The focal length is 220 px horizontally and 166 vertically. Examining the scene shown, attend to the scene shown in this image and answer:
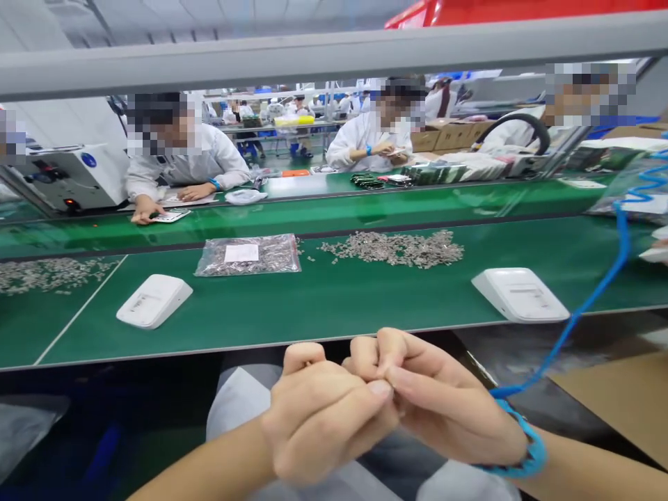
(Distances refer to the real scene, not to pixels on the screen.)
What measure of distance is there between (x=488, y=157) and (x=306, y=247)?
1.053 m

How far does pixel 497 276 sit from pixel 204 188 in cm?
105.3

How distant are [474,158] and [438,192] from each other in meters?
0.234

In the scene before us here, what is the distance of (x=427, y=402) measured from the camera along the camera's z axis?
0.145m

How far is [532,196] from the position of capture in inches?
51.60

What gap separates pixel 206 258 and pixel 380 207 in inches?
45.97

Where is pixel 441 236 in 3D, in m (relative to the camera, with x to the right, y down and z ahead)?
(0.263, -0.046, 0.626)

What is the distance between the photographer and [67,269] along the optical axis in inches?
17.70

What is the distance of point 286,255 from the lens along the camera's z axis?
53.6 centimetres

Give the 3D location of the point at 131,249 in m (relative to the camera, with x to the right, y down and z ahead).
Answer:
(-1.064, -0.005, 0.963)

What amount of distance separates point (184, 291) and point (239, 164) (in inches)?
34.92

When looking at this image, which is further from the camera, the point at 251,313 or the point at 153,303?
the point at 251,313

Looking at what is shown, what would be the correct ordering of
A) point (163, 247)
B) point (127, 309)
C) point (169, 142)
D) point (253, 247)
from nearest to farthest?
1. point (127, 309)
2. point (253, 247)
3. point (169, 142)
4. point (163, 247)

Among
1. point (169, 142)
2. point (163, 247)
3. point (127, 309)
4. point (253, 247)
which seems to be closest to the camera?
point (127, 309)

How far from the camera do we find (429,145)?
3.050m

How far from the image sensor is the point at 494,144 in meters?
1.371

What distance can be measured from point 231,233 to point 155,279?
3.698 feet

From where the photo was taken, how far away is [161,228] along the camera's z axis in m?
0.787

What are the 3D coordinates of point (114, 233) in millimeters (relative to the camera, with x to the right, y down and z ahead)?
(-928, -96, 758)

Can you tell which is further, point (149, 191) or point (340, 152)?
point (340, 152)

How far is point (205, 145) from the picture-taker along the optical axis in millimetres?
854

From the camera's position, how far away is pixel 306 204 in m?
1.291

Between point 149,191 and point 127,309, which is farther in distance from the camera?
point 149,191
